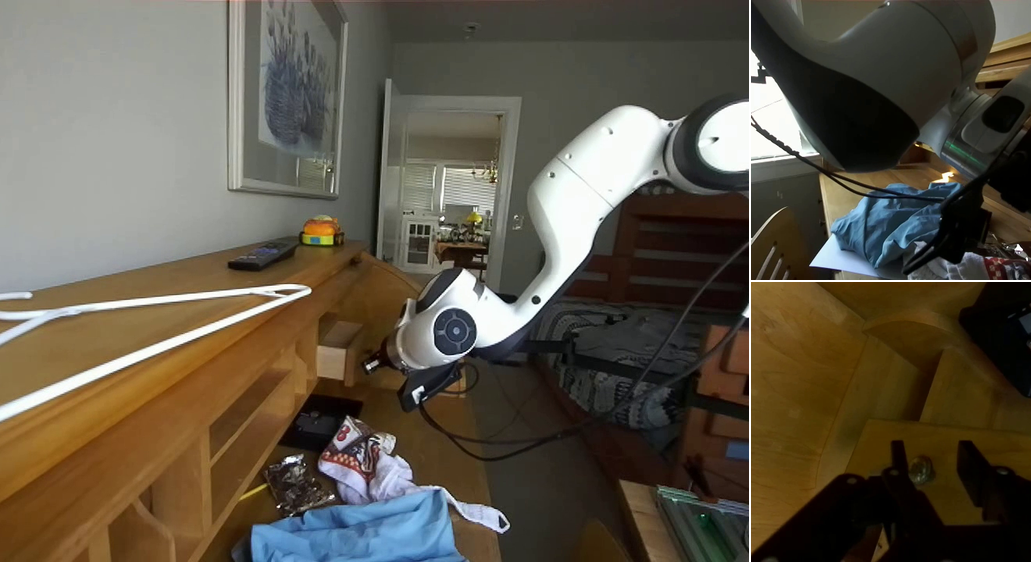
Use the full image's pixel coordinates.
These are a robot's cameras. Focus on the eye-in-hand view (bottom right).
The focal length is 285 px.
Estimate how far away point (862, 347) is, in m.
0.411
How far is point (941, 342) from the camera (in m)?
0.364
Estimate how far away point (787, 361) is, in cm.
35.1
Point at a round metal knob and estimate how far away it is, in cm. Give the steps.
Pixel: (920, 470)
Edges: (916, 457), (925, 483)
Size in the image = √((925 − 916)² + (483 − 457)²) = 28 px
Real size ≈ 1.9 cm
Distance = focal length × real size ÷ size in the image = 285 × 1.9 ÷ 28 = 19.3 cm
